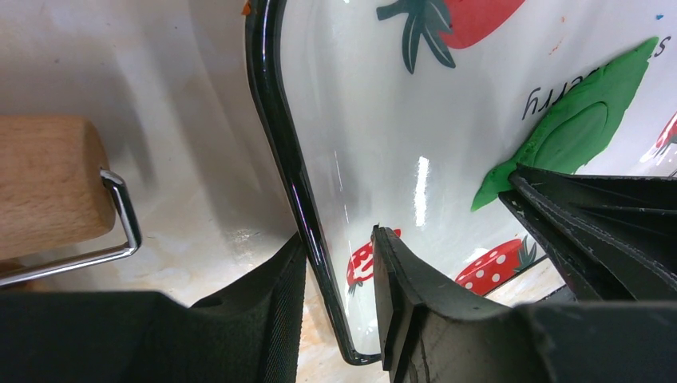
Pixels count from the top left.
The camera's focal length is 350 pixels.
How far should you strafe to line up with the wooden roller? Measure in m. Just the number. Count right as positive.

-0.055

For this image, determine the depth of the wooden roller. Measure in m. Just the number.

0.065

